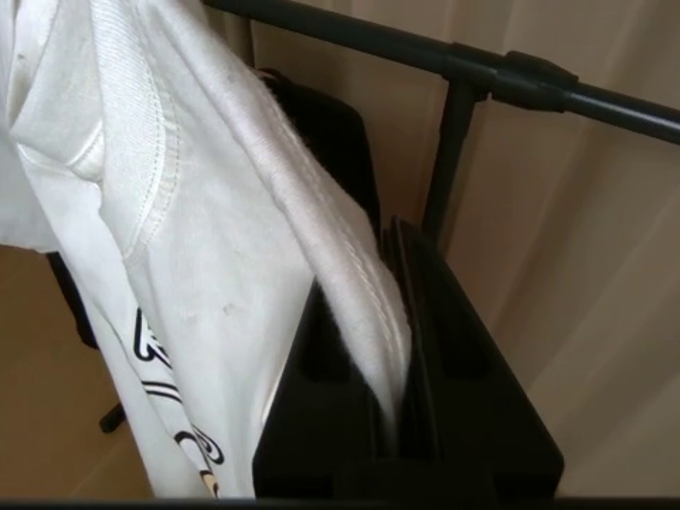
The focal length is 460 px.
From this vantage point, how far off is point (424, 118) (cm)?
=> about 65.1 cm
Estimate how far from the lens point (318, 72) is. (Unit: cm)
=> about 69.6 cm
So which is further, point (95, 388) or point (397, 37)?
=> point (95, 388)
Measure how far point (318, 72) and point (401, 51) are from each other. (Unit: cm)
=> about 39.6 cm
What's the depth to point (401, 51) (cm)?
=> about 33.0 cm
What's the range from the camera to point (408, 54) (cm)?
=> about 32.9 cm
